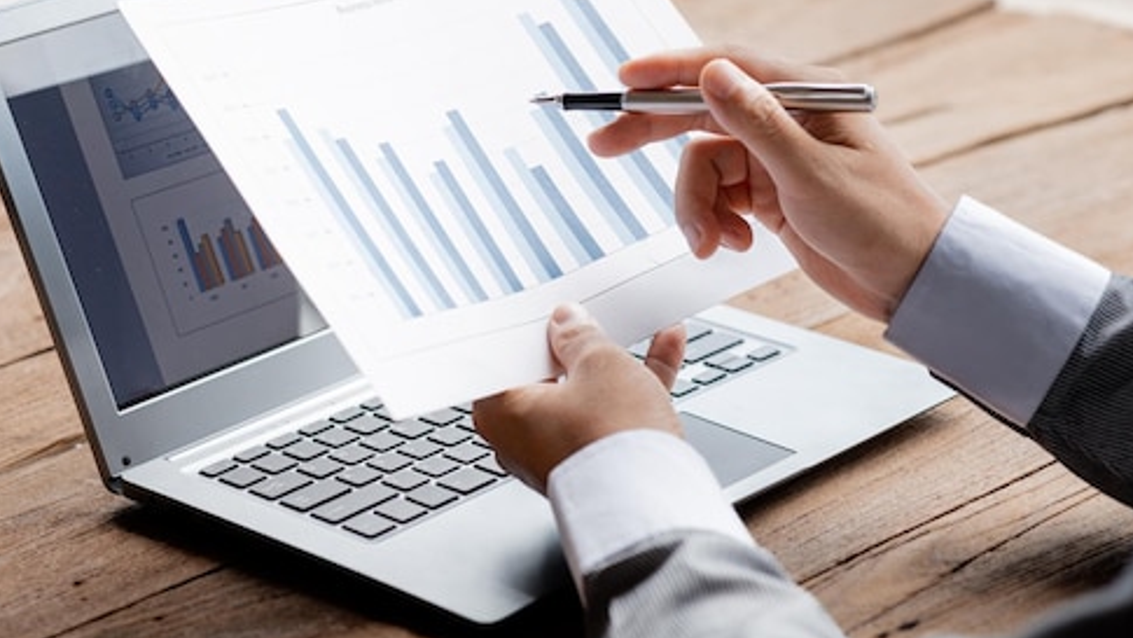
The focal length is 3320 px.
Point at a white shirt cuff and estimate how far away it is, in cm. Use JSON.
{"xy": [998, 309], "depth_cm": 135.7}
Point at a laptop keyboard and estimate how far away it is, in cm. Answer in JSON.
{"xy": [426, 452], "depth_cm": 137.7}
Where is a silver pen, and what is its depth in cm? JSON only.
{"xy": [694, 99], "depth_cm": 137.7}
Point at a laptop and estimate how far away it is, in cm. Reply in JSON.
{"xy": [255, 342], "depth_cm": 143.7}
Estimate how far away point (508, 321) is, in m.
1.317
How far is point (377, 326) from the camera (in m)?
1.277
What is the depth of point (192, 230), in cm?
142.1
